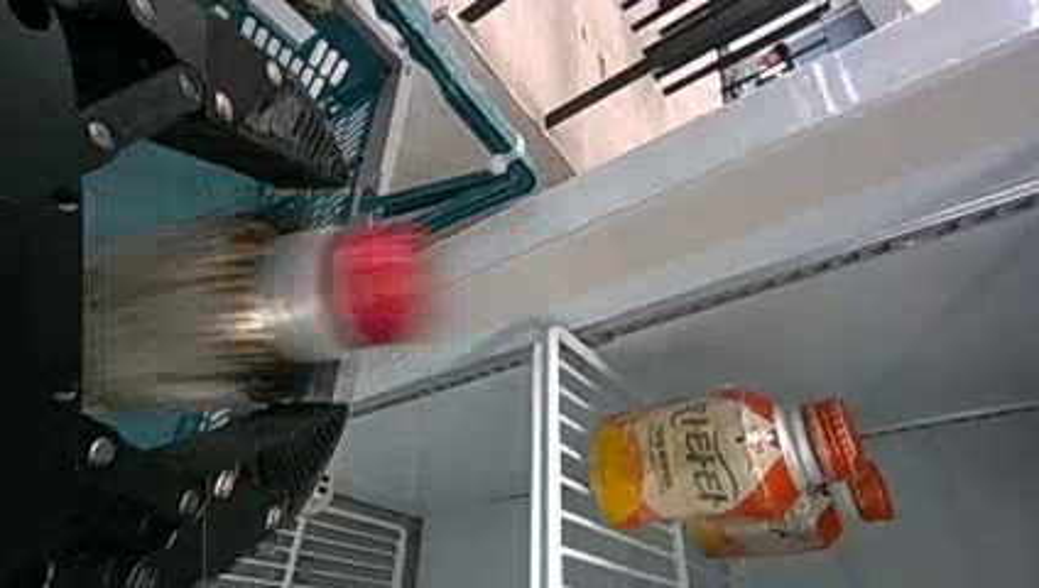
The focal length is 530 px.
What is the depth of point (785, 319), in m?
0.320
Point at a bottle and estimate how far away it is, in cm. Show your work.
Pixel: (711, 456)
Endpoints: (592, 464), (861, 445)
Size in the image = √((861 − 592)² + (464 − 445)²) = 270 px
Actual size ≈ 12.9 cm
Distance from the camera = focal length × actual size / size in the image = 530 × 12.9 / 270 = 25.3 cm
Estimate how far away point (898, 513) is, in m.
0.446
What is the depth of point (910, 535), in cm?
43.5
